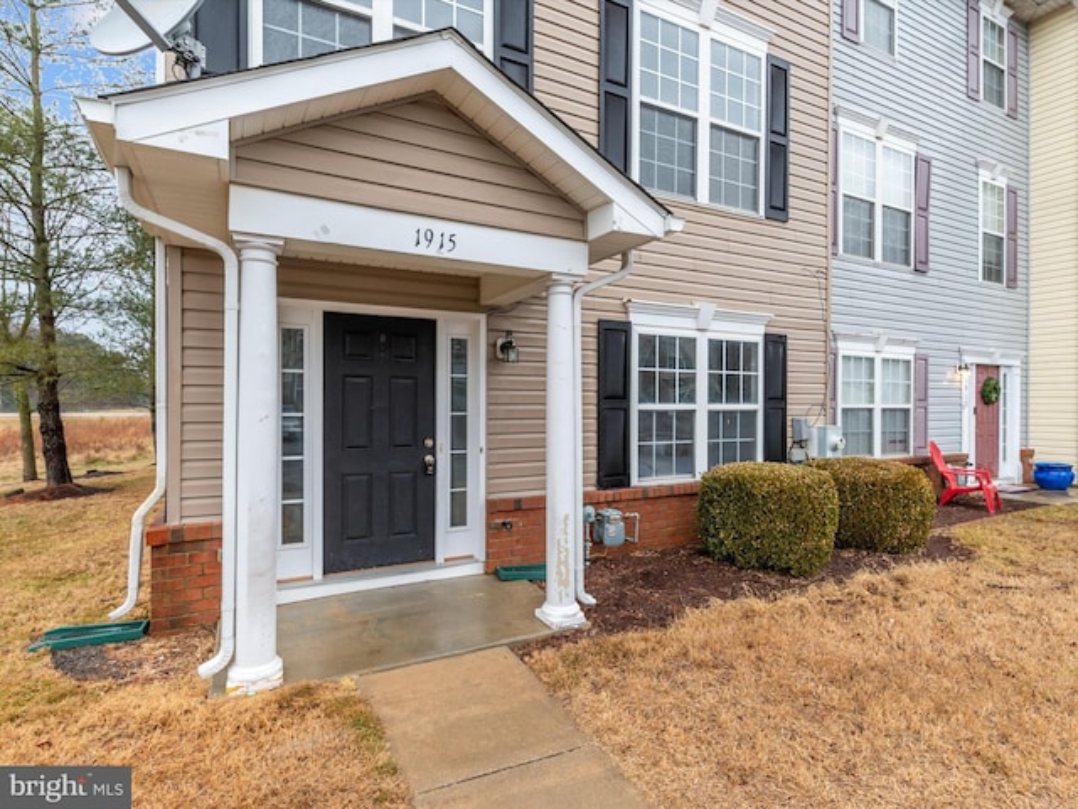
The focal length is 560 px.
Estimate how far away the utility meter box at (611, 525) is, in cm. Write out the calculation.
Edges: (609, 507), (609, 547)
Physical span ~ 34.4 cm
Span in pixels = 547 - 507 = 40 px
Depth = focal length * physical span / span in pixels = 560 * 34.4 / 40 = 481.6 cm
